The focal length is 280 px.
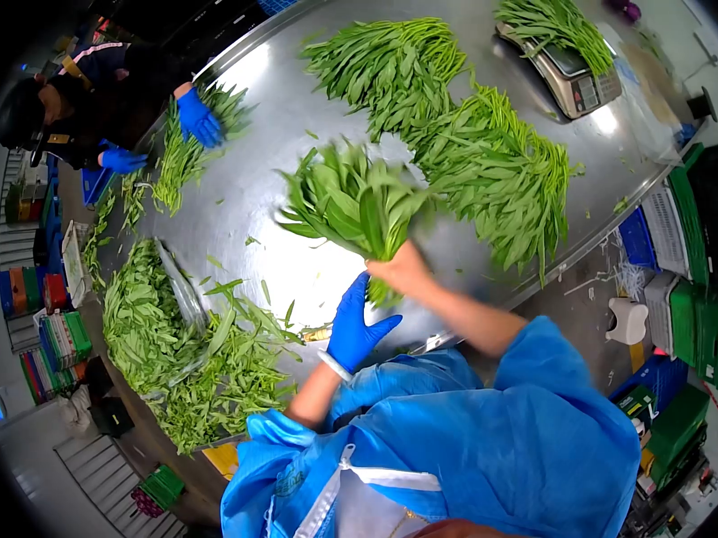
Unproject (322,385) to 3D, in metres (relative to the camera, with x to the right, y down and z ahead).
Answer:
(-0.056, 0.172, 0.380)

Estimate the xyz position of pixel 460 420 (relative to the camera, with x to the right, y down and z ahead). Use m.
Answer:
(0.099, 0.151, 0.232)

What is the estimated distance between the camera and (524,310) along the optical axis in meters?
1.186

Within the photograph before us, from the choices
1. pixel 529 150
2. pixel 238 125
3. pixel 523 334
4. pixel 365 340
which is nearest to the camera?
pixel 523 334

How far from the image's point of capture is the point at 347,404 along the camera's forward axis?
399 millimetres

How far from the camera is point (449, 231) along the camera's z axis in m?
0.588

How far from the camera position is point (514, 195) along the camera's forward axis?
49.6 centimetres

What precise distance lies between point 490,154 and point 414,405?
0.481m

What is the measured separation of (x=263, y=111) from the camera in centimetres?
62.2

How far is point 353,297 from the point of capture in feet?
1.427

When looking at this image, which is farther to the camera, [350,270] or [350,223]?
[350,270]

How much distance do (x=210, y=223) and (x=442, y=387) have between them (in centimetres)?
69.2

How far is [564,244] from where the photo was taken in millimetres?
535

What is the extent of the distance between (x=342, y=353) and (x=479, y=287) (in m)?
0.372

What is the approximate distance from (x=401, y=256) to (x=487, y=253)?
300mm

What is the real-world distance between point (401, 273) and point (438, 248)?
10.21 inches

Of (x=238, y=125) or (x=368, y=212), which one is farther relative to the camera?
(x=238, y=125)

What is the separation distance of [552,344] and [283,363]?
62.1 centimetres

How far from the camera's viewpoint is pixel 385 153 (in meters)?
0.603

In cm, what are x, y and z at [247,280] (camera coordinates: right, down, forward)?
(-29.1, 3.0, 68.2)

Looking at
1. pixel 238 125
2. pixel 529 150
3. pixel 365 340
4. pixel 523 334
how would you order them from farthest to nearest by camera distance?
pixel 238 125
pixel 529 150
pixel 365 340
pixel 523 334

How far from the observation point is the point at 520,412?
19.2 cm
